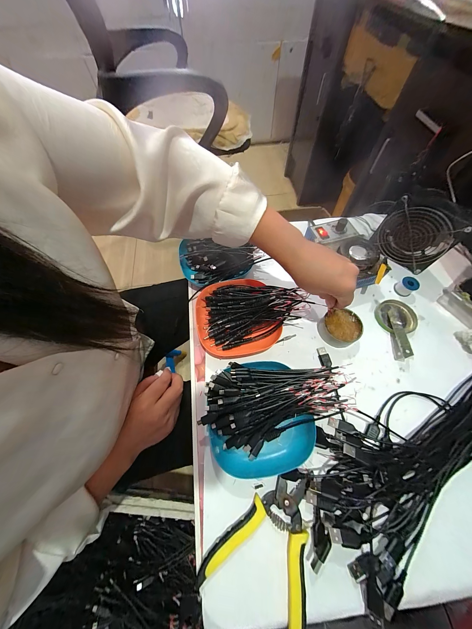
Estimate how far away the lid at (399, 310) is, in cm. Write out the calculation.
Opposite edges: (374, 317), (417, 317)
Physical size ≈ 7.7 cm
Size in pixels = 417 - 374 = 43 px
Focal length ≈ 210 px
Distance = focal length × physical size / size in pixels = 210 × 7.7 / 43 = 37.6 cm
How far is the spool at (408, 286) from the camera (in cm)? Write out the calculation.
Opposite edges: (396, 293), (416, 279)
Physical size ≈ 4.9 cm
Size in pixels = √((416 - 396)² + (293 - 279)²) = 24 px
Distance = focal length × physical size / size in pixels = 210 × 4.9 / 24 = 42.9 cm
